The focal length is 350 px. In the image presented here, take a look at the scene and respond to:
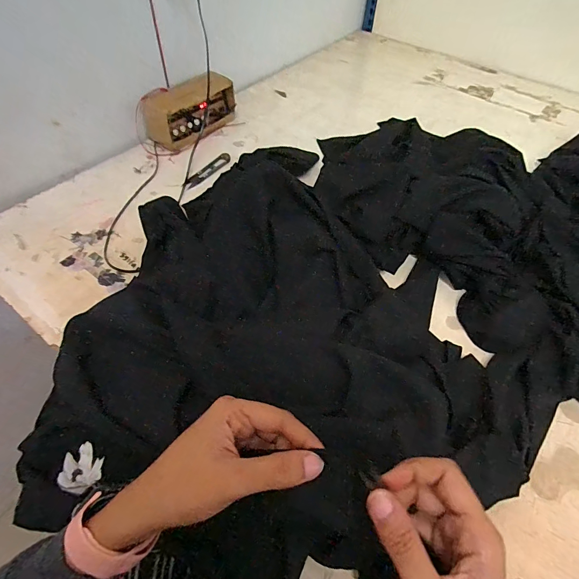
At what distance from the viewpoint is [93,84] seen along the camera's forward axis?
0.575 metres

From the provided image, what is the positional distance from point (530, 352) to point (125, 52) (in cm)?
76.3

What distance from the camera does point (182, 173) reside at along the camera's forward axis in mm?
635

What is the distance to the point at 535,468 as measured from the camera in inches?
14.62

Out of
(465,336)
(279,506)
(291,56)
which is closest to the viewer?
(279,506)

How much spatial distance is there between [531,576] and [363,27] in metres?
1.295

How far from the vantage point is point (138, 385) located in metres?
0.342

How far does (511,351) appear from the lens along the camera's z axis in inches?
17.05

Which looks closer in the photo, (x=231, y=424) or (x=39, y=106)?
(x=231, y=424)

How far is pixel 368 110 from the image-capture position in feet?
2.658

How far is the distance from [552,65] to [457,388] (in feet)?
3.471

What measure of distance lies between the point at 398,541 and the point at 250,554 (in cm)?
24.8

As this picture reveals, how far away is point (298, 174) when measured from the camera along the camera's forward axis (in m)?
0.568

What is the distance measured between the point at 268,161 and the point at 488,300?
0.395 m

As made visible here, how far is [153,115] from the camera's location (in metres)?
0.657

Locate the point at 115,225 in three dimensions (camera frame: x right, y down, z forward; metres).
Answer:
(-0.277, -0.102, 0.556)

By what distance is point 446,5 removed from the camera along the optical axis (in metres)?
0.973

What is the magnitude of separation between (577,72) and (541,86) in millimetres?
122

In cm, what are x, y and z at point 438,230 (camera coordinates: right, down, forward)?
(21.8, -8.7, 50.9)

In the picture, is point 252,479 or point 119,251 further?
point 119,251

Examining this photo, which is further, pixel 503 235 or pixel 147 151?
pixel 147 151

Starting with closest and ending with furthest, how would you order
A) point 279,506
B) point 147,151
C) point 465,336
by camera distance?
point 279,506 < point 465,336 < point 147,151

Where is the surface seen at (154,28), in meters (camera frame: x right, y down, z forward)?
(-0.236, -0.454, 0.608)
